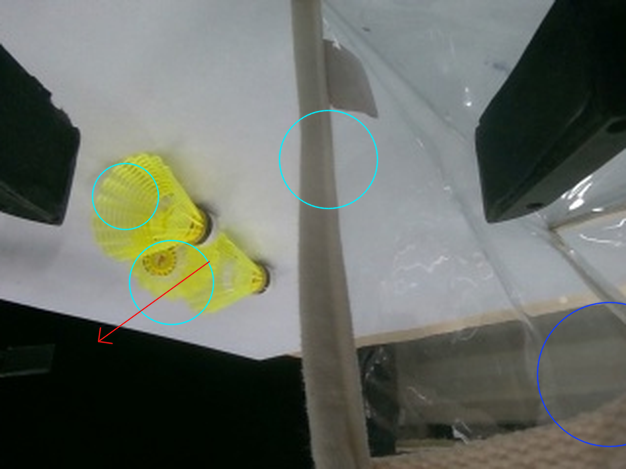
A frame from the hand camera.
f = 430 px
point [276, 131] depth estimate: 23.9 centimeters
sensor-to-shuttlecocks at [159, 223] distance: 29.4 centimeters
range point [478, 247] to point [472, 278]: 6.1 centimeters
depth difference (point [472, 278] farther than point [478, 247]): 5.1 centimeters
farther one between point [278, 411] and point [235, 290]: point [278, 411]
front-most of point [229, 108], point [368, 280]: point [229, 108]
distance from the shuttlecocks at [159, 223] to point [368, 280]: 20.6 centimeters
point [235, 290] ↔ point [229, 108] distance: 15.5 centimeters
